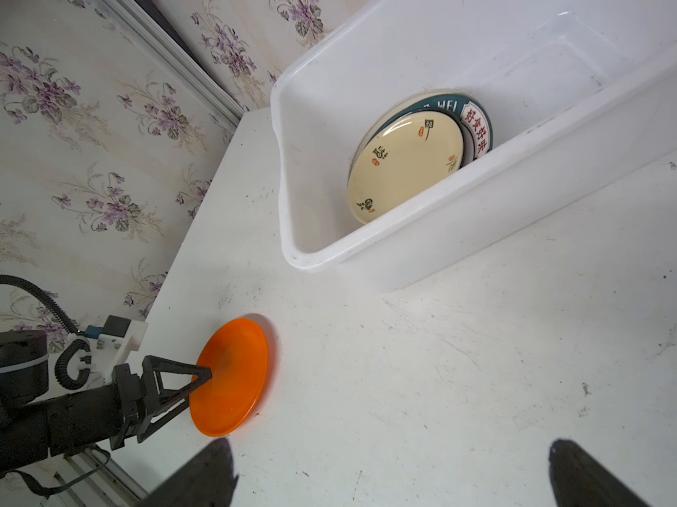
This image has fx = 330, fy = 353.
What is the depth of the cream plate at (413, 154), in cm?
38.7
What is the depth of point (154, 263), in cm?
71.7
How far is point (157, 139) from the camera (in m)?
0.705
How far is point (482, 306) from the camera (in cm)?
35.0
